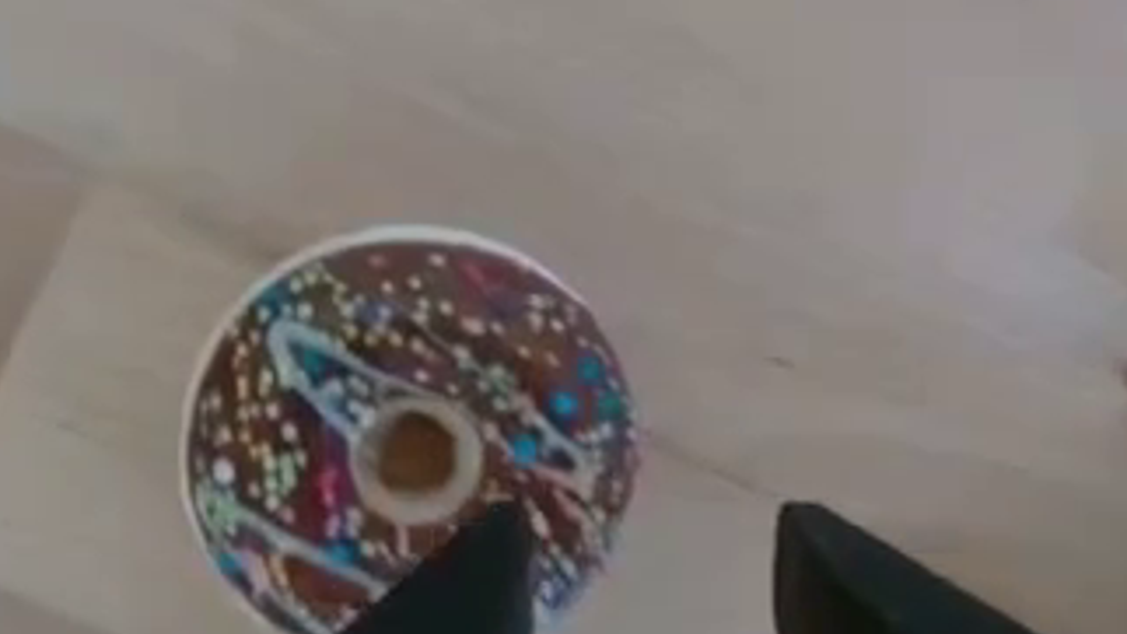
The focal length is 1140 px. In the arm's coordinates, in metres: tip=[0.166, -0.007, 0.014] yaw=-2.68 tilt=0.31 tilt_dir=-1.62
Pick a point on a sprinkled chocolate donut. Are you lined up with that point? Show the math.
Sprinkled chocolate donut: pixel (411, 401)
Going straight down, the gripper lands at: (625, 510)
Error right in the picture ≈ -0.024 m
Error up in the picture ≈ 0.013 m
Picture right, in the arm's axes = (cos(yaw), sin(yaw)) = (cos(-2.68), sin(-2.68)) = (-0.895, -0.445)
Picture up, in the arm's axes = (-sin(yaw), cos(yaw)) = (0.445, -0.895)
Move = error right × picture right + error up × picture up = -0.024 × (-0.895, -0.445) + 0.013 × (0.445, -0.895) = (0.027, -0.001) m
New position = tip + move = (0.166, -0.007) + (0.027, -0.001) = (0.193, -0.008) m
Distance to move = √(0.027² + (-0.001)²) = 0.027 m
Lined up (within 0.02 m)? 0.027 ≥ 0.02, so no
